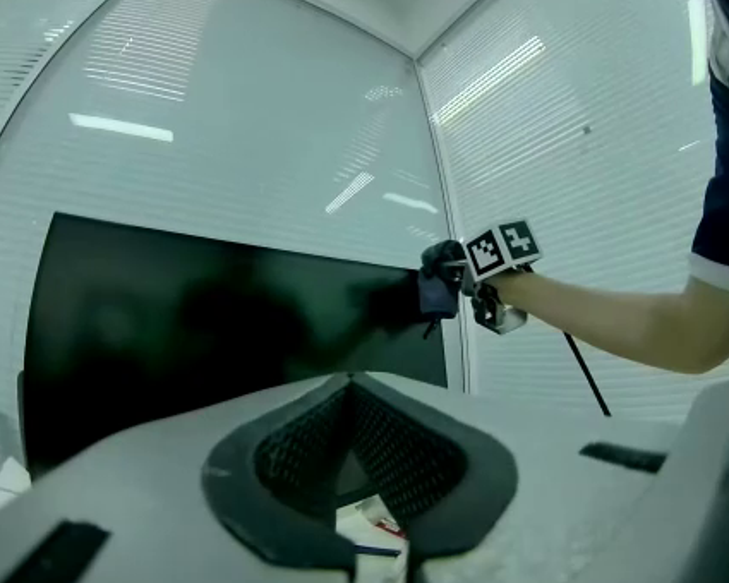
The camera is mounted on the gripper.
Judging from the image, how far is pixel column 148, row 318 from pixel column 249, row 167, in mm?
421 millimeters.
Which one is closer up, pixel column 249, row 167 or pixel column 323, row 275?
Pixel column 323, row 275.
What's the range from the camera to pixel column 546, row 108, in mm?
573 millimeters.
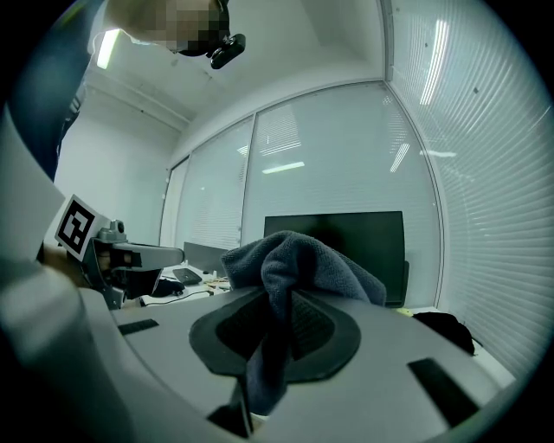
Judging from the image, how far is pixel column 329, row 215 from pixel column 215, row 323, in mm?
549 millimeters.
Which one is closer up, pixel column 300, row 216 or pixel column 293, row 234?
Pixel column 293, row 234.
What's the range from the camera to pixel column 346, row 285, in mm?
76 millimeters.
